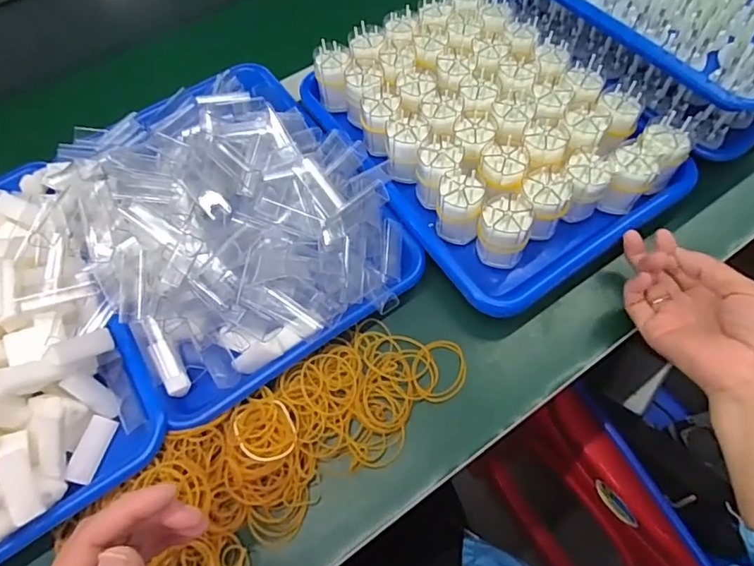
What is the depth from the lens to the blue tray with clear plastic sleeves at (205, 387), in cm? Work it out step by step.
Edges: (164, 417), (425, 254)
Physical span across the line of sight ≈ 27.9 cm
Span in pixels = √((425 - 164)² + (417 - 254)²) = 308 px
Focal length ≈ 510 px
Depth = focal length × physical span / span in pixels = 510 × 27.9 / 308 = 46.2 cm
